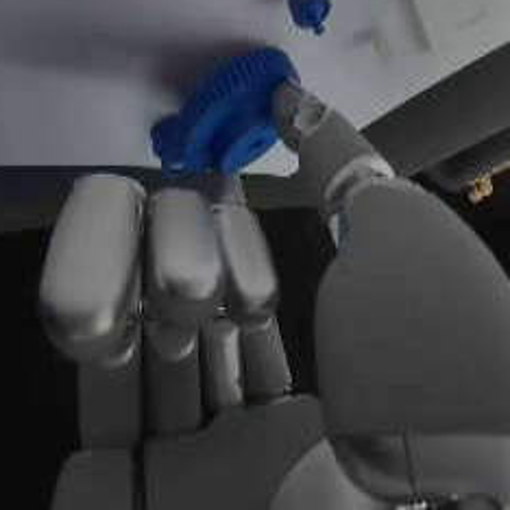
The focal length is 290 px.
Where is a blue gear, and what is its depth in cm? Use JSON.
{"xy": [225, 123], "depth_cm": 12.4}
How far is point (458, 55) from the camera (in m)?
0.168
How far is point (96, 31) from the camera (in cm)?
7.4
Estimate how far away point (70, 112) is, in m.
0.098
